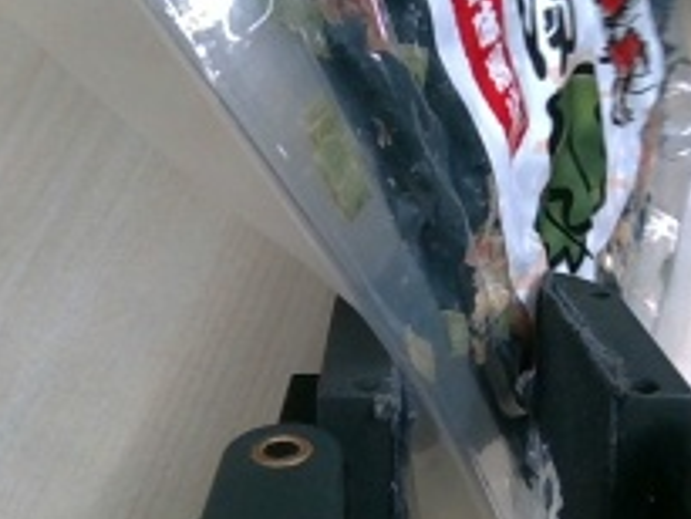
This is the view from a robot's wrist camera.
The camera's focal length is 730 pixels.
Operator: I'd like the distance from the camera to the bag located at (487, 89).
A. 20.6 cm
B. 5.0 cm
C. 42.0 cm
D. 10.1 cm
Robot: D
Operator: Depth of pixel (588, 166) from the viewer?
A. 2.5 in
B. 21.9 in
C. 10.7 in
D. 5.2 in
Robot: D
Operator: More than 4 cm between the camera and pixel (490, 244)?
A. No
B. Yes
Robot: B
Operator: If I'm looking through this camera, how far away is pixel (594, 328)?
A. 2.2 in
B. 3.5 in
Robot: B
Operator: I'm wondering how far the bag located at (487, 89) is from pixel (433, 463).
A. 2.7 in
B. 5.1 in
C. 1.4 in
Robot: A
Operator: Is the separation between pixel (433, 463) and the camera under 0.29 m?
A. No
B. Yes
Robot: B
